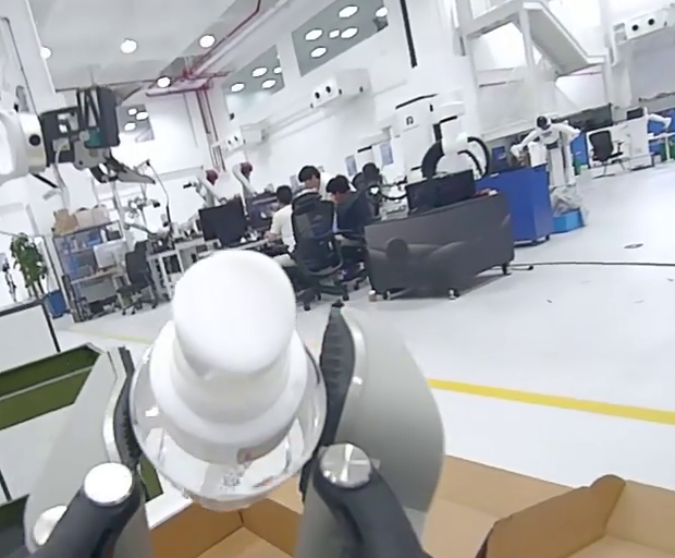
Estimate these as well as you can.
> Please determine whether the surface at (615, 94) is closer to the camera than the surface at (493, 554). Reply YES or NO.
NO
> How far into the scene is the surface at (155, 150), counting from the camera? Use m. Round it.
6.9 meters
> Which of the surface at (122, 303) and the surface at (614, 240) is the camera farther from?
the surface at (122, 303)
> camera to the surface at (492, 284) distance pls
Use m. Round it.
4.3 meters
> Can you tell how far the surface at (211, 166) is from the camera? Use m. Round it.
7.0 meters
